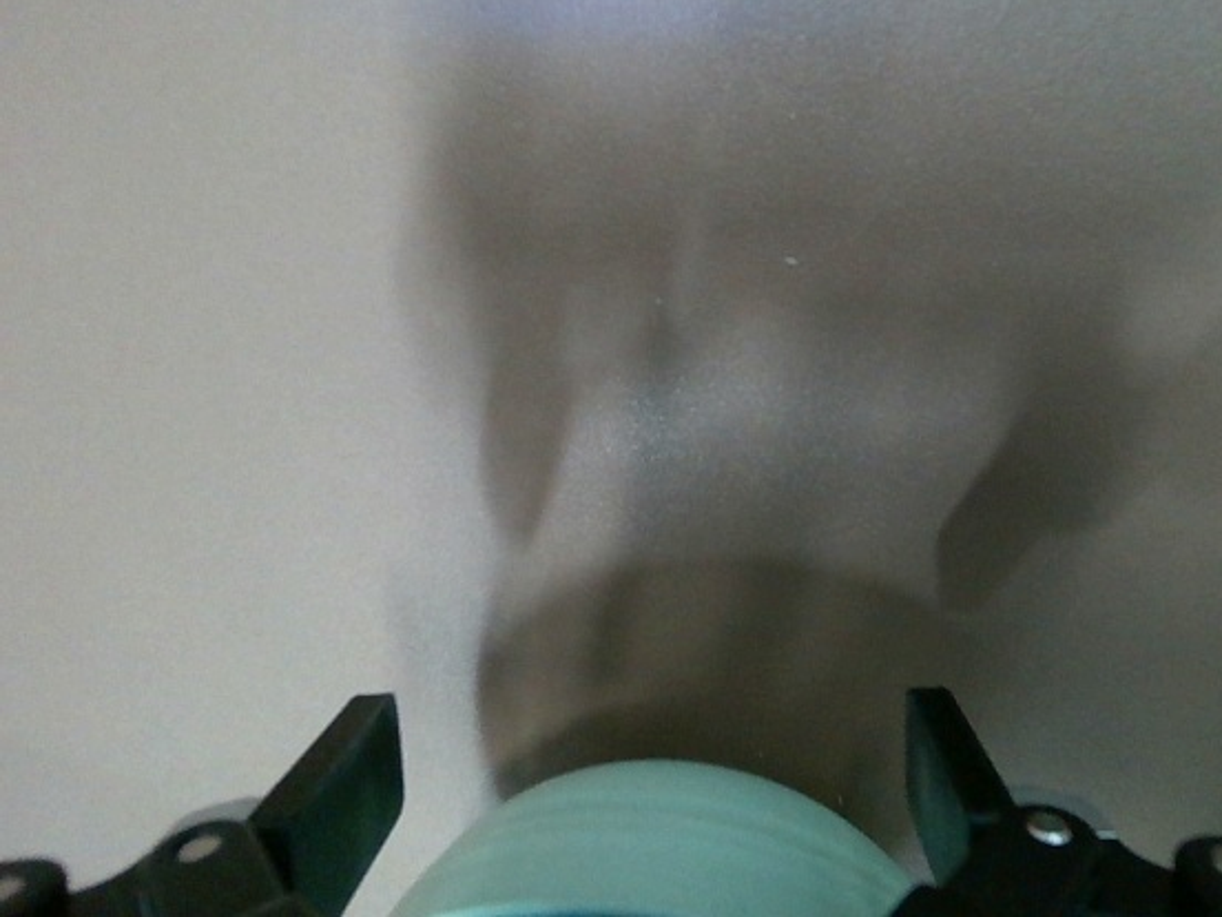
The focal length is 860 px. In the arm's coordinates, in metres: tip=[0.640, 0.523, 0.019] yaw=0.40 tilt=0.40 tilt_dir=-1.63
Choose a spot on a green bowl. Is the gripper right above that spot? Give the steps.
Green bowl: at (623, 838)
Where the gripper would land: (678, 630)
Error right in the image ~ -0.001 m
Error up in the image ~ -0.008 m
Image right, in the arm's axes = (cos(yaw), sin(yaw)) = (cos(0.40), sin(0.40)) = (0.921, 0.389)
Image up, in the arm's axes = (-sin(yaw), cos(yaw)) = (-0.389, 0.921)
Move = error right * image right + error up * image up = -0.001 * (0.921, 0.389) + (-0.008) * (-0.389, 0.921) = (0.002, -0.008) m
Target = tip + move = (0.640, 0.523) + (0.002, -0.008) = (0.642, 0.515) m
Distance to move = sqrt(0.002**2 + (-0.008)**2) = 0.008 m
Lined up (within 0.02 m)? 0.008 < 0.02, so yes
